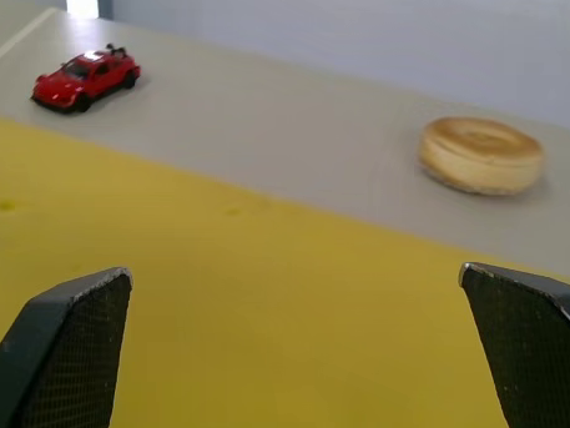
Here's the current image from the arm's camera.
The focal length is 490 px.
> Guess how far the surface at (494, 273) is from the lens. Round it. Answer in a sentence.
From the lens, the surface at (494, 273) is about 9 centimetres away.
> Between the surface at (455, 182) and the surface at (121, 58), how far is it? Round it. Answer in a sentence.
The estimated distance from the surface at (455, 182) to the surface at (121, 58) is 31 centimetres.
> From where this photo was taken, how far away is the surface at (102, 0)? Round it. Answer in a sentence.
Measured from the camera, the surface at (102, 0) is 71 centimetres away.
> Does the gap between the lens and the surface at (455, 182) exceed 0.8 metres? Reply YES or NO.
NO
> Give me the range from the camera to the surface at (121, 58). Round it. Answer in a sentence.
The camera is separated from the surface at (121, 58) by 45 centimetres.
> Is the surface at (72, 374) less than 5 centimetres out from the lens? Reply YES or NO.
NO
